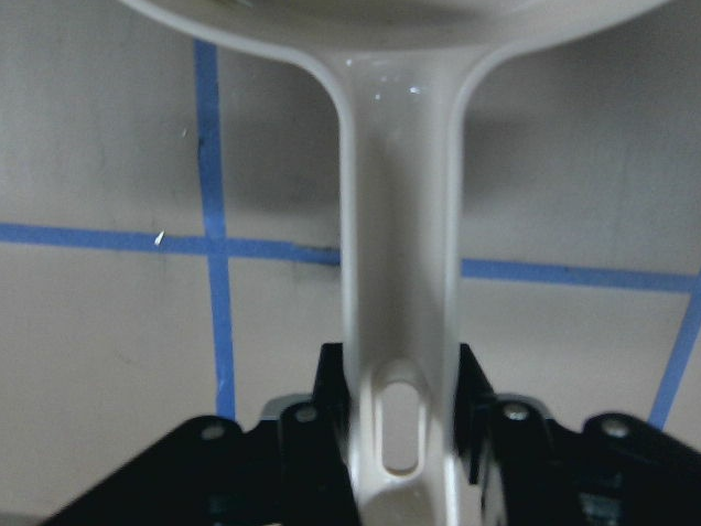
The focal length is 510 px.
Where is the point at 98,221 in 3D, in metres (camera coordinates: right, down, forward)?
(-0.123, -0.020, 0.250)

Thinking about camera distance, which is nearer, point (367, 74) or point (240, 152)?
point (367, 74)

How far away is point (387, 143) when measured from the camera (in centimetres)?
15.7

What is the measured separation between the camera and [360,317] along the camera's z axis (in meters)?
0.157

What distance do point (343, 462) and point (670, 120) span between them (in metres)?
0.215

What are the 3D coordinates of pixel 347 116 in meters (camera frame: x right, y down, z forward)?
(-0.001, -0.044, 0.151)

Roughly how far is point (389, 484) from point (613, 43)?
0.196m

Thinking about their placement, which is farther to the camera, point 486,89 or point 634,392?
point 634,392

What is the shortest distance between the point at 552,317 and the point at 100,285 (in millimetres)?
228

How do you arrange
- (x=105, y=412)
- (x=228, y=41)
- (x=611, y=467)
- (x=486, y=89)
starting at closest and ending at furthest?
(x=611, y=467) → (x=228, y=41) → (x=486, y=89) → (x=105, y=412)

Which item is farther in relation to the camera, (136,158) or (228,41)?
(136,158)

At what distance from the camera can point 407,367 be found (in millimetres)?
160

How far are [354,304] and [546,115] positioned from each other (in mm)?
133

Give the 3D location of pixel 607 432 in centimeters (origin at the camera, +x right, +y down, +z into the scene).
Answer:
(5.2, 3.4, 10.2)

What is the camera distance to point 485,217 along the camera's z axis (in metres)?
0.239

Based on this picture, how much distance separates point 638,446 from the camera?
0.322 feet

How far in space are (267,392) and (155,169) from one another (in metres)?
0.128

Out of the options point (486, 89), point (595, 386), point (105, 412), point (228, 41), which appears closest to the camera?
point (228, 41)

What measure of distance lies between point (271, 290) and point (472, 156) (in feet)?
0.383

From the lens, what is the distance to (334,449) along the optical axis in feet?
0.314

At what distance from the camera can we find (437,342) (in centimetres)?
15.3

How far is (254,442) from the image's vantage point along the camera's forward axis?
0.105 m

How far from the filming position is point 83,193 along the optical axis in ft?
0.805
